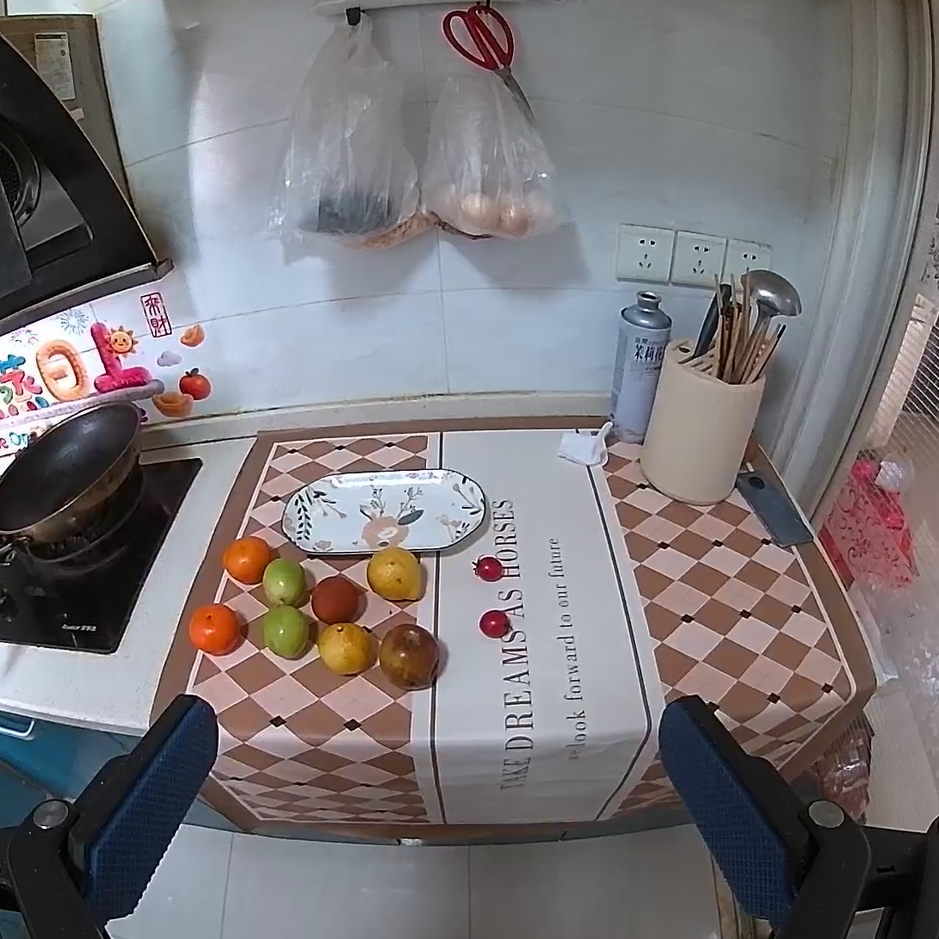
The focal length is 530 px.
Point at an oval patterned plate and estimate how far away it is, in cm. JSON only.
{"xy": [322, 514], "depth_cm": 73.8}
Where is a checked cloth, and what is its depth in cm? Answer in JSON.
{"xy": [322, 720], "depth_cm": 53.0}
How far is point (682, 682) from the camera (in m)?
0.527
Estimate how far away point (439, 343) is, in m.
0.796
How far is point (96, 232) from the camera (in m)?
0.524
